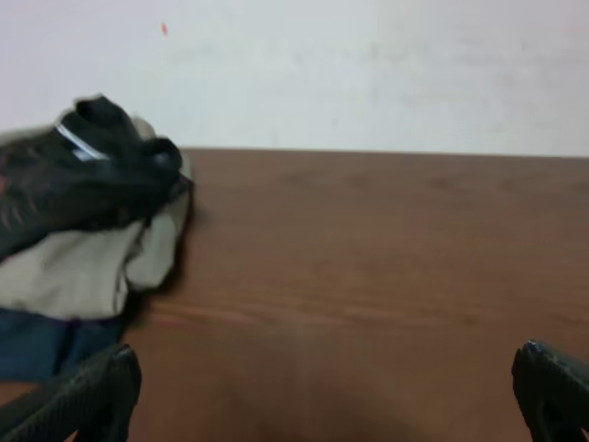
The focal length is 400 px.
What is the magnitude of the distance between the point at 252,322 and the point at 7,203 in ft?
0.663

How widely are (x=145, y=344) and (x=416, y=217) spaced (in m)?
0.303

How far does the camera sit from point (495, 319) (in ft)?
1.036

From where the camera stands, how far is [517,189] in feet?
1.644

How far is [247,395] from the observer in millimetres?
269

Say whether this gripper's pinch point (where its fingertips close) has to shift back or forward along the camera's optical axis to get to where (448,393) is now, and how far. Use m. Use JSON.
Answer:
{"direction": "forward", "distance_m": 0.168}

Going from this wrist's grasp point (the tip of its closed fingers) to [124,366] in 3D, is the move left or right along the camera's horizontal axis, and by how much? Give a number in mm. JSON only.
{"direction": "left", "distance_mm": 45}

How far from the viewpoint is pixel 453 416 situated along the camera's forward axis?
0.817 feet

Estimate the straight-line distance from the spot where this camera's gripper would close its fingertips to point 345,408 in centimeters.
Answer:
18.7

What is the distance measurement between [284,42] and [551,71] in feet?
1.218

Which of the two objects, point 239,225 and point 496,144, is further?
point 496,144

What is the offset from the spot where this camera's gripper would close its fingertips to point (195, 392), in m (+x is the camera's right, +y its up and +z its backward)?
(-0.073, -0.081, -0.177)

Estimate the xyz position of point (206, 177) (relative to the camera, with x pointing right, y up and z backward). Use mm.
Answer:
(-115, 58, -540)

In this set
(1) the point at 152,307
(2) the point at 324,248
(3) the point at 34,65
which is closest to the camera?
(1) the point at 152,307

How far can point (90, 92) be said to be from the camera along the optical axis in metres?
0.581

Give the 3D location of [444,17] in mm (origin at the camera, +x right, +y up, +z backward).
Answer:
(195, 263, -498)

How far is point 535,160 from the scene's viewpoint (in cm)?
57.9

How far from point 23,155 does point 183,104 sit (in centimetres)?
25.6

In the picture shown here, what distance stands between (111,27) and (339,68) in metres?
0.301

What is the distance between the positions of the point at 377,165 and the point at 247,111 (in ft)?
0.663

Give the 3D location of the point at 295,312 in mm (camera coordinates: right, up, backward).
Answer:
(1, -76, -331)

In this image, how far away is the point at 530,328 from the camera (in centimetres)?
30.7

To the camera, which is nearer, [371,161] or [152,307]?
[152,307]

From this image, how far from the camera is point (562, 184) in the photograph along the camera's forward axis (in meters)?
0.513

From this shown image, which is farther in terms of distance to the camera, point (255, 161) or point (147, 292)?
point (255, 161)

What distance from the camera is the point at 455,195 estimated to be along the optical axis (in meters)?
0.491

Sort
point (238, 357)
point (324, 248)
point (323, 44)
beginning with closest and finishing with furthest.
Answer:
point (238, 357) < point (324, 248) < point (323, 44)
